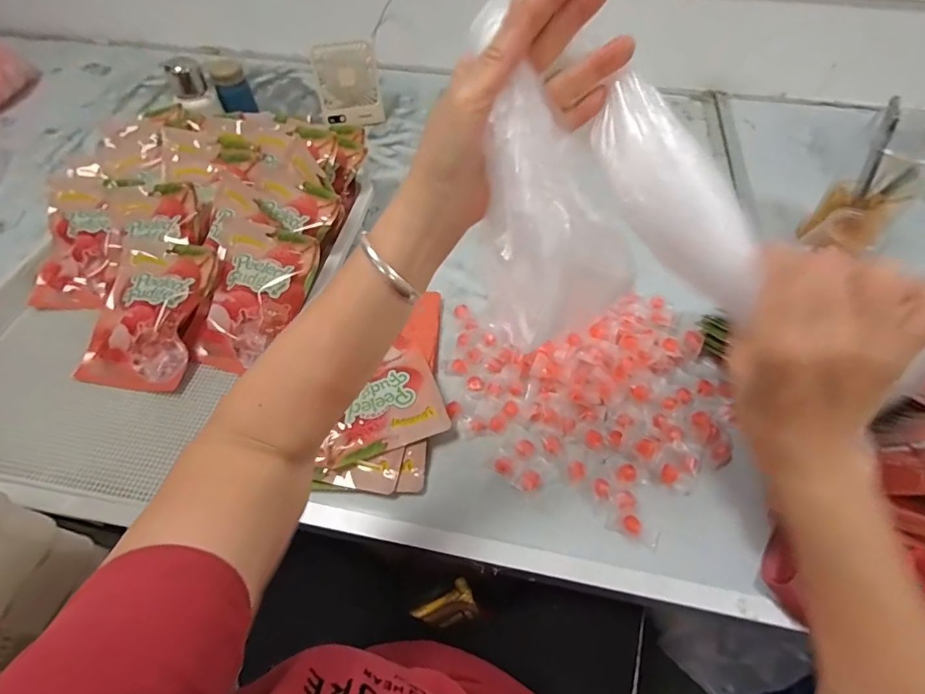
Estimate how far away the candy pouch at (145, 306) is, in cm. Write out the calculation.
Opposite edges: (172, 243), (125, 389)
Actual size ~ 21.1 cm
Size in pixels = sqrt((172 - 125)**2 + (389 - 243)**2) = 153 px
Focal length ~ 460 px
Distance = focal length * actual size / size in pixels = 460 * 21.1 / 153 = 63.4 cm
